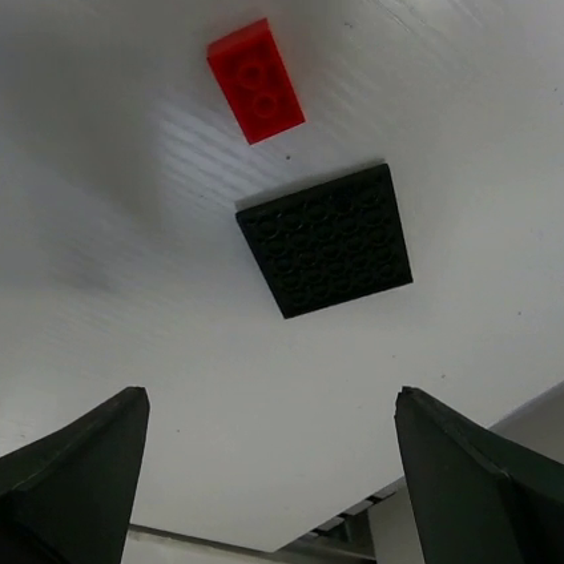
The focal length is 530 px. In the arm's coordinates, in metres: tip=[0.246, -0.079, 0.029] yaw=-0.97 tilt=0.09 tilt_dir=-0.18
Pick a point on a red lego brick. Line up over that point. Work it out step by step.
Red lego brick: at (245, 60)
Where the gripper would land: (261, 286)
Gap right in the picture ≈ -0.002 m
Gap up in the picture ≈ 0.078 m
Picture right, in the arm's axes = (cos(yaw), sin(yaw)) = (cos(-0.97), sin(-0.97)) = (0.565, -0.825)
Picture up, in the arm's axes = (-sin(yaw), cos(yaw)) = (0.825, 0.565)
Move = gap right * picture right + gap up * picture up = -0.002 * (0.565, -0.825) + 0.078 * (0.825, 0.565) = (0.063, 0.046) m
Goal = tip + move = (0.246, -0.079) + (0.063, 0.046) = (0.309, -0.033) m
Length of the move = sqrt(0.063^2 + 0.046^2) = 0.078 m
Lined up before moving (within 0.02 m)? 0.078 >= 0.02, so no
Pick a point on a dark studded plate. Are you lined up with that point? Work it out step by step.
Dark studded plate: at (327, 245)
Where the gripper would land: (261, 286)
Gap right in the picture ≈ 0.022 m
Gap up in the picture ≈ 0.018 m
Picture right, in the arm's axes = (cos(yaw), sin(yaw)) = (cos(-0.97), sin(-0.97)) = (0.565, -0.825)
Picture up, in the arm's axes = (-sin(yaw), cos(yaw)) = (0.825, 0.565)
Move = gap right * picture right + gap up * picture up = 0.022 * (0.565, -0.825) + 0.018 * (0.825, 0.565) = (0.027, -0.008) m
Goal = tip + move = (0.246, -0.079) + (0.027, -0.008) = (0.273, -0.087) m
Length of the move = sqrt(0.027^2 + (-0.008)^2) = 0.028 m
Lined up (within 0.02 m)? 0.028 >= 0.02, so no
